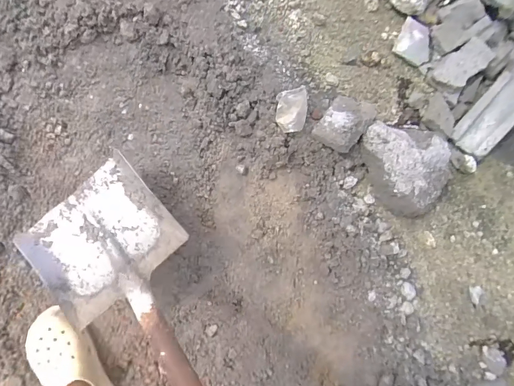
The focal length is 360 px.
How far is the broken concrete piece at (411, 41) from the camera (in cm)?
86.5
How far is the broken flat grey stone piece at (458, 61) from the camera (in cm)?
84.9
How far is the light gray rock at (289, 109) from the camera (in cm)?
76.7
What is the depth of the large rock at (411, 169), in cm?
79.5
